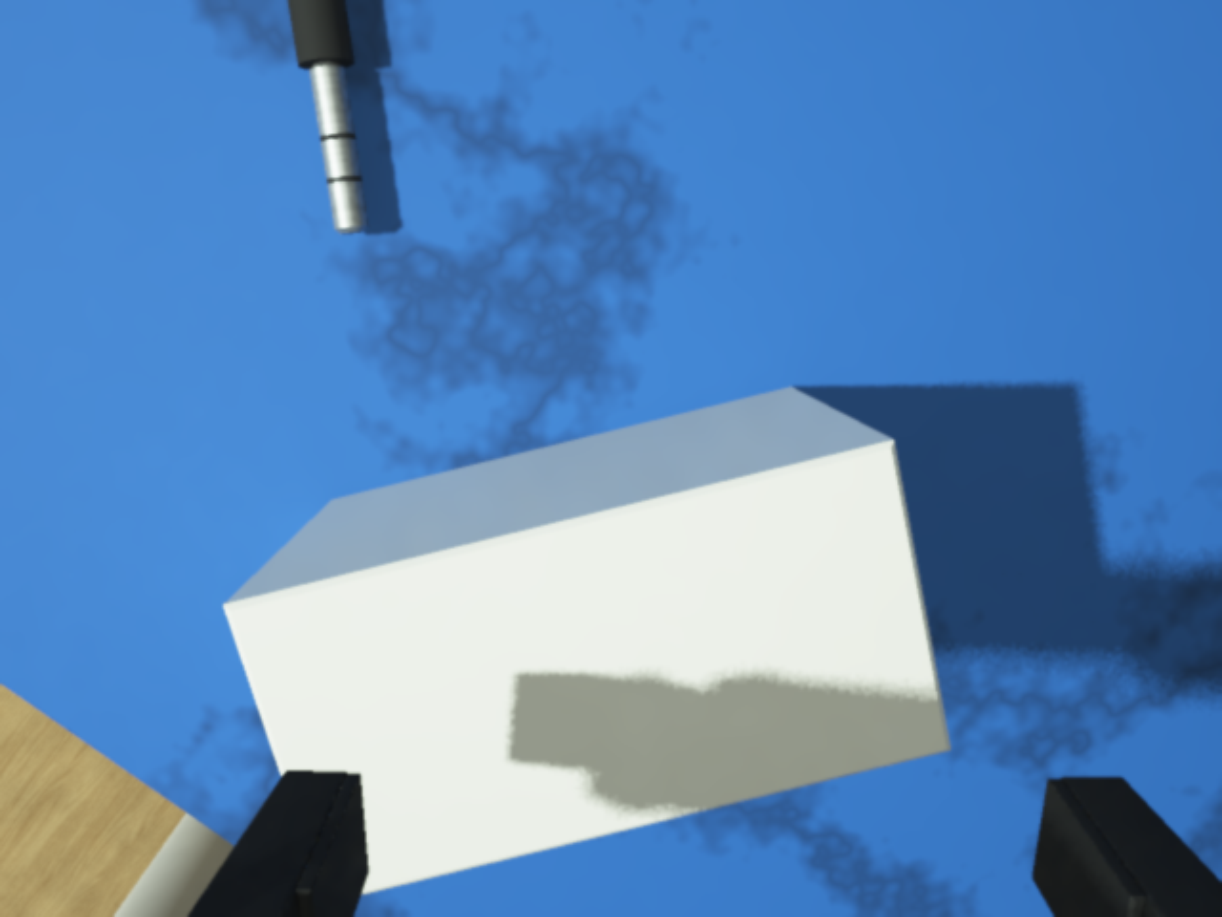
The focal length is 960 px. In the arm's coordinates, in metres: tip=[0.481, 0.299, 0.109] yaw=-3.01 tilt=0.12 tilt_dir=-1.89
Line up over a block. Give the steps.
Block: pixel (600, 633)
Going straight down, the gripper lands at: (674, 712)
Offset right in the image ≈ -0.010 m
Offset up in the image ≈ 0.012 m
Image right, in the arm's axes = (cos(yaw), sin(yaw)) = (cos(-3.01), sin(-3.01)) = (-0.991, -0.131)
Image up, in the arm's axes = (-sin(yaw), cos(yaw)) = (0.131, -0.991)
Move = offset right * image right + offset up * image up = -0.010 * (-0.991, -0.131) + 0.012 * (0.131, -0.991) = (0.011, -0.011) m
Goal = tip + move = (0.481, 0.299) + (0.011, -0.011) = (0.492, 0.288) m
Length of the move = sqrt(0.011^2 + (-0.011)^2) = 0.016 m
Lined up before the move (within 0.02 m)? 0.016 < 0.02, so yes
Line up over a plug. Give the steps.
Plug: pixel (333, 104)
Going straight down, the gripper lands at: (674, 712)
Offset right in the image ≈ -0.058 m
Offset up in the image ≈ 0.091 m
Image right, in the arm's axes = (cos(yaw), sin(yaw)) = (cos(-3.01), sin(-3.01)) = (-0.991, -0.131)
Image up, in the arm's axes = (-sin(yaw), cos(yaw)) = (0.131, -0.991)
Move = offset right * image right + offset up * image up = -0.058 * (-0.991, -0.131) + 0.091 * (0.131, -0.991) = (0.069, -0.083) m
Goal = tip + move = (0.481, 0.299) + (0.069, -0.083) = (0.550, 0.216) m
Length of the move = sqrt(0.069^2 + (-0.083)^2) = 0.108 m
Lined up before the move (within 0.02 m)? 0.108 >= 0.02, so no
